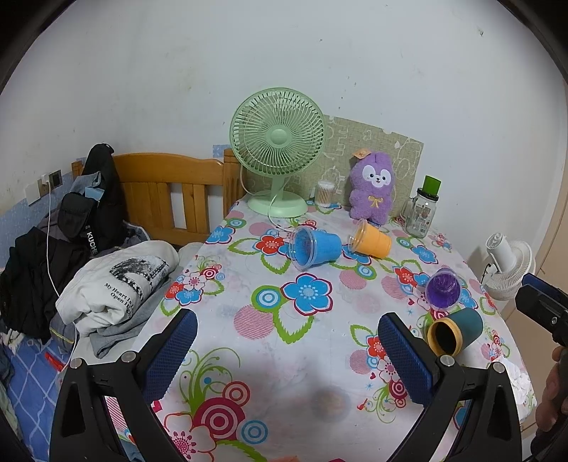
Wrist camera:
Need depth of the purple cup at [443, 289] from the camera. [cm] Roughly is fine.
37 cm

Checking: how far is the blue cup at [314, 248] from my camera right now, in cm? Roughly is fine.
37 cm

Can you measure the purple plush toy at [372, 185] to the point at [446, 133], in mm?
371 mm

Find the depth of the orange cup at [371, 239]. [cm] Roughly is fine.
42 cm

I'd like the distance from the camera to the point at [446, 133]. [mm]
514 mm

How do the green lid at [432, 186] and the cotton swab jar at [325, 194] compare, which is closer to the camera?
The green lid

